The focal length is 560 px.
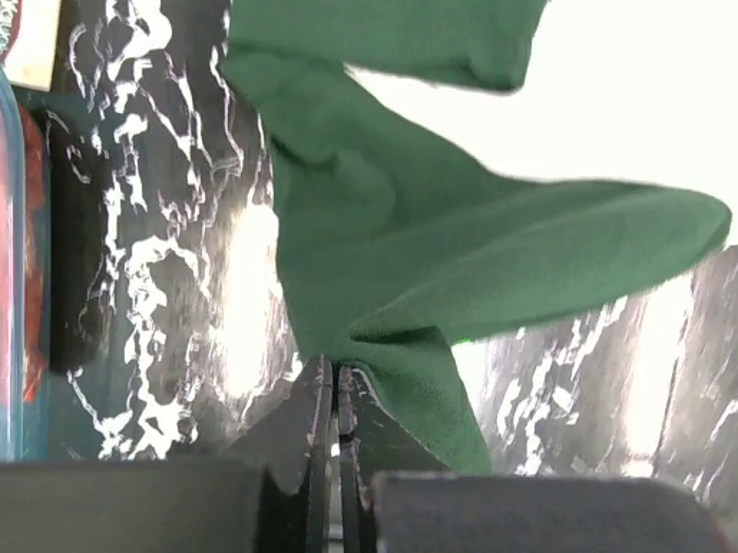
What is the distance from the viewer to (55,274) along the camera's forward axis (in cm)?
35.7

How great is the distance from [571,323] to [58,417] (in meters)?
0.349

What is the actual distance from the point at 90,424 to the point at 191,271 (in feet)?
0.427

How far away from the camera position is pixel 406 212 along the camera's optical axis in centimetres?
34.9

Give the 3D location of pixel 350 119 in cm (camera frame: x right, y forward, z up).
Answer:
(-1.2, 33.8, 9.3)

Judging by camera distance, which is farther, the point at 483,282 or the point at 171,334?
the point at 171,334

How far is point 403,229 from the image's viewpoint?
348 millimetres

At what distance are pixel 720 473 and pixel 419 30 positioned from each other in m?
0.346

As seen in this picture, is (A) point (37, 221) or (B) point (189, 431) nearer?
(A) point (37, 221)

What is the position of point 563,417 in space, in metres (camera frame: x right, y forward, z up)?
(0.128, 0.370, -0.094)

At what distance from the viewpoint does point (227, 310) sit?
360 mm

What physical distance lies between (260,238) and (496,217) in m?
0.147

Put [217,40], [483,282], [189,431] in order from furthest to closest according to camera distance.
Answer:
[189,431] → [217,40] → [483,282]

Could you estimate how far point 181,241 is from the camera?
0.355m

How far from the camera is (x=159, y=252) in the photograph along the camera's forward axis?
1.168 feet

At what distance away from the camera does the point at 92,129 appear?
346 mm

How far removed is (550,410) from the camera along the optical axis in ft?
1.211

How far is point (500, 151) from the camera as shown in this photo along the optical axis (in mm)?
347

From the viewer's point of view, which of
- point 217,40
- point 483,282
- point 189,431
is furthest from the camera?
point 189,431

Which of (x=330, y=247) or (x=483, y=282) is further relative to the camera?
(x=330, y=247)

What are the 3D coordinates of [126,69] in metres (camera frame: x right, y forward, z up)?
(-0.149, 0.342, 0.127)

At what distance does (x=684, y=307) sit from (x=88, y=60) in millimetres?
404
